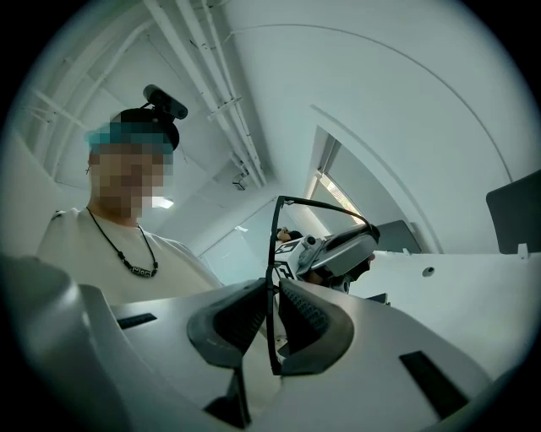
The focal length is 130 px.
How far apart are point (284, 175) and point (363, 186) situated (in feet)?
4.82

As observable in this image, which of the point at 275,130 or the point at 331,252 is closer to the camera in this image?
the point at 331,252

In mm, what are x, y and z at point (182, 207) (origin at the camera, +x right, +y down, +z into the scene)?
(-2427, -263, 2995)

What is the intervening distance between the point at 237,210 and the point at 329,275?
2852 millimetres

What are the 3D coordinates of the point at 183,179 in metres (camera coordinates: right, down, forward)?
(-1.900, -0.807, 2.347)

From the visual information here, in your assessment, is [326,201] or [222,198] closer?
[326,201]

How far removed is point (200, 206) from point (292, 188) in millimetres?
2302

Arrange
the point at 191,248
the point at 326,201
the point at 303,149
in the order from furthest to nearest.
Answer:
the point at 191,248 > the point at 326,201 > the point at 303,149

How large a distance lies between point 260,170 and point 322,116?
6.440 feet

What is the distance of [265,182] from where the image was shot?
2.91 metres

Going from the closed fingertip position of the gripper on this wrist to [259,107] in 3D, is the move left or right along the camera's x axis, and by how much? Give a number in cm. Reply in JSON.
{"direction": "left", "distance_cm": 14.7}

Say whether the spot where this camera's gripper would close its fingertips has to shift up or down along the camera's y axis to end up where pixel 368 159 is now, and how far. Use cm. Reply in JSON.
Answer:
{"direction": "up", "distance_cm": 36.4}

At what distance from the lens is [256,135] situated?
1899mm

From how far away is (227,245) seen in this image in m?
2.77

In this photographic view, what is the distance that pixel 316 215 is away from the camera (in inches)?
101.37

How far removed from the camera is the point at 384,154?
47.3 centimetres

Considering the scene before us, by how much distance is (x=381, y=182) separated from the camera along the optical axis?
0.56 meters

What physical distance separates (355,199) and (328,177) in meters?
0.40

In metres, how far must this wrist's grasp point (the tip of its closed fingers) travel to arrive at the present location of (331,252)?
0.11

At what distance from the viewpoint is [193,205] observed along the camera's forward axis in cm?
297.1

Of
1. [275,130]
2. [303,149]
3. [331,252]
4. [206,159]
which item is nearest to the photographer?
[331,252]

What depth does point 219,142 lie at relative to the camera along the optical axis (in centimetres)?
214.7

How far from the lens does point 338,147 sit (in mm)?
945

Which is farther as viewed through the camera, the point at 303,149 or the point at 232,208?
the point at 232,208

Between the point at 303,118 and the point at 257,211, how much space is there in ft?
7.17

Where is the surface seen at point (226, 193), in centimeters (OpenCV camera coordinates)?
(-113.3, -56.7, 296.4)

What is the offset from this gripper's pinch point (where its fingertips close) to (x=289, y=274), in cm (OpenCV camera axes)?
(3.4, 4.0, 8.8)
